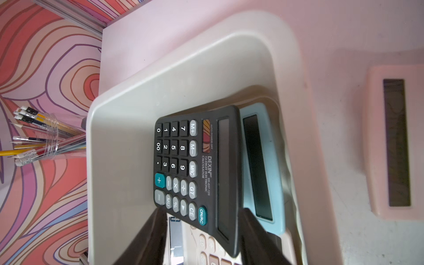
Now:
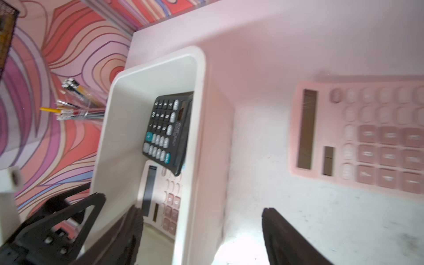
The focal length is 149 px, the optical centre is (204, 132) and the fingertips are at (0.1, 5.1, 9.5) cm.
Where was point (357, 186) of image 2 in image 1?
out of view
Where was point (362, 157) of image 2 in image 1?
out of view
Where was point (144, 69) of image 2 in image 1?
[131, 88]
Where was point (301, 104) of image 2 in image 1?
[383, 103]
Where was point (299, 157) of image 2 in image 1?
[390, 189]
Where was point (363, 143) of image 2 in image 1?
out of view
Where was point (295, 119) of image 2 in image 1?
[376, 128]
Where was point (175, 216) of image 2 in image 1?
out of view
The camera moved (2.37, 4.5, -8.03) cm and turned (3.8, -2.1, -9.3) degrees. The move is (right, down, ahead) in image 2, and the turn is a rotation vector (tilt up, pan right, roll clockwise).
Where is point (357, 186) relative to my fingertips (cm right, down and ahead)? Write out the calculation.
Same point in image 1: out of view, so can't triangulate
Depth by eye ≈ 17.2 cm
Right of the camera ≈ 17.8 cm
Down from the camera ≈ 5.9 cm
From the fingertips = (right, down, depth) - fingertips = (17.8, 5.9, 17.2) - (0.1, 5.1, 9.5) = (17.7, 0.8, 7.7) cm
Would the fingertips close on that exact spot? no
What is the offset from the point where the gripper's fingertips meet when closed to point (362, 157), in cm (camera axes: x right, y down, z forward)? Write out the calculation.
Same point in image 1: out of view, so can't triangulate
Depth by eye ≈ 17.2 cm
Right of the camera ≈ 18.3 cm
Down from the camera ≈ 2.7 cm
From the fingertips = (right, down, depth) - fingertips = (18.3, 2.7, 17.2) - (0.1, 5.1, 9.5) = (18.2, -2.4, 7.7) cm
Would the fingertips close on that exact spot? no
